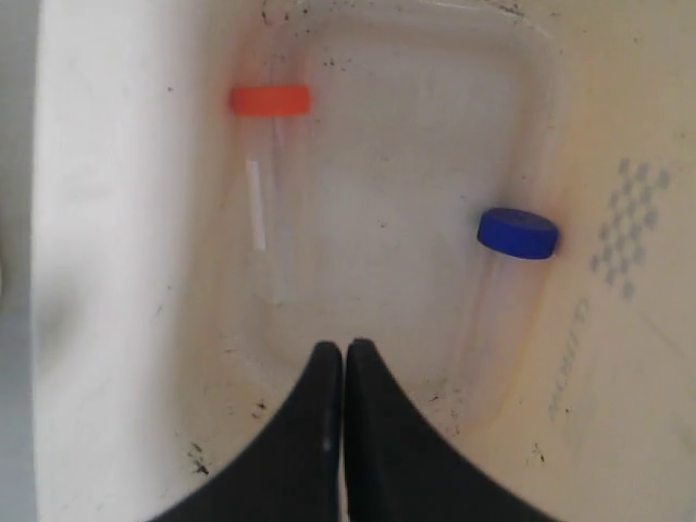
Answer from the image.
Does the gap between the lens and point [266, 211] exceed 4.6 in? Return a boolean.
True
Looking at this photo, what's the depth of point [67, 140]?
Around 6.0 in
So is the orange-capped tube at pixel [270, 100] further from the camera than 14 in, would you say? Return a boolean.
False
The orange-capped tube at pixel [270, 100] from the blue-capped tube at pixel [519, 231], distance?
Around 4.8 in
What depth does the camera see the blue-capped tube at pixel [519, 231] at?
Around 9.2 in
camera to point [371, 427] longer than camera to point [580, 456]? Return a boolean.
False
